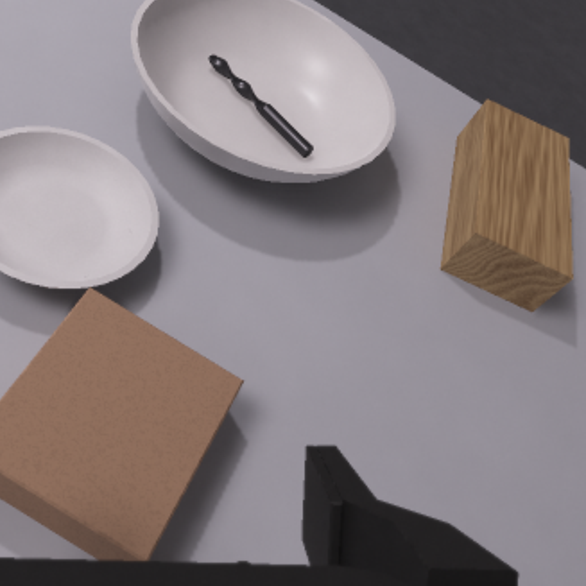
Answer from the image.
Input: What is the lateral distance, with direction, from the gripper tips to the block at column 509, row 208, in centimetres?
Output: 15.6 centimetres to the right
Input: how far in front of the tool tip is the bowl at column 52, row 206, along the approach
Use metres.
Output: About 0.140 metres
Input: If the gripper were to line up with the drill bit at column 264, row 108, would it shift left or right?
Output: Right
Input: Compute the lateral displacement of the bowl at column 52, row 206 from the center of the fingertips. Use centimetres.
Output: 4.7 centimetres to the left
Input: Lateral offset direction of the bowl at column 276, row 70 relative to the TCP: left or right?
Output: Right
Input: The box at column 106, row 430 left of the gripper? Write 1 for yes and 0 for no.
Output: 1
